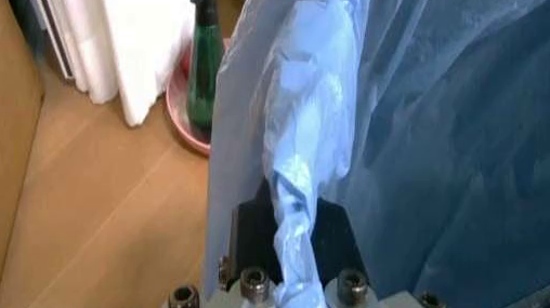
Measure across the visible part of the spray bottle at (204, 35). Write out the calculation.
Actual size ≈ 3.8 cm
Edges: (194, 35), (221, 37)
Size in the image = sqrt((221 - 194)^2 + (37 - 35)^2) = 27 px
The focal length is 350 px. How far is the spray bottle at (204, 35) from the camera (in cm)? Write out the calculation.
Distance = focal length * actual size / size in the image = 350 * 3.8 / 27 = 49.3 cm
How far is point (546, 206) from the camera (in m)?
0.192
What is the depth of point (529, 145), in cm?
18.9
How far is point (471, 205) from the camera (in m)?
0.211
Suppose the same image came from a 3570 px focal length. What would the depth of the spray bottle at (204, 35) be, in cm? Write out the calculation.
Distance = focal length * actual size / size in the image = 3570 * 3.8 / 27 = 502.4 cm
